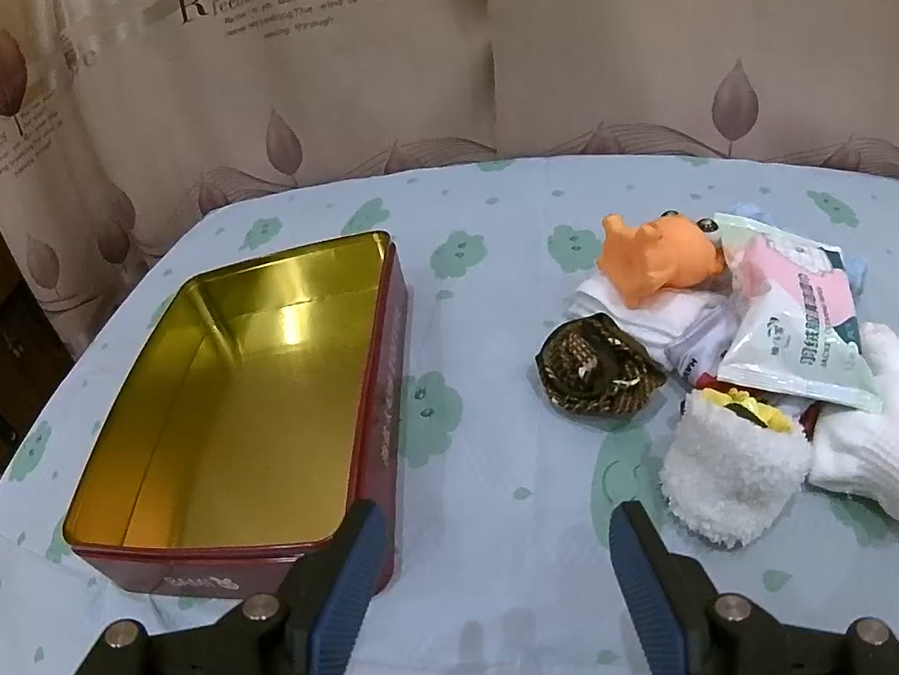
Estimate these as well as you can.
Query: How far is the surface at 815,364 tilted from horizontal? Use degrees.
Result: 54°.
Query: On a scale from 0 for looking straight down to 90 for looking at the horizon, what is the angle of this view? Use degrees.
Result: 50°.
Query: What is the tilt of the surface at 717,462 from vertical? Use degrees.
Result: 23°.
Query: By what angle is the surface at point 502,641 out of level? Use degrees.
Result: 0°.
